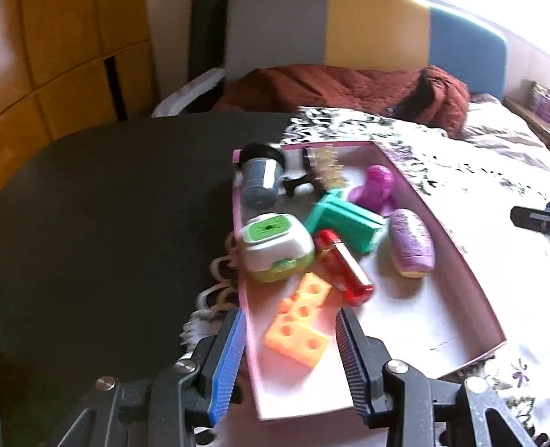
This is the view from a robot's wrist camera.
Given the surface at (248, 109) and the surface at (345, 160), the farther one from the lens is the surface at (248, 109).
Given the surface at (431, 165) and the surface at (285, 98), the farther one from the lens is the surface at (285, 98).
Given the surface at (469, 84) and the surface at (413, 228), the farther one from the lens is the surface at (469, 84).
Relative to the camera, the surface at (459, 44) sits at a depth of 69 centimeters.
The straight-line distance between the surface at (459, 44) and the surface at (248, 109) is 83 centimeters.
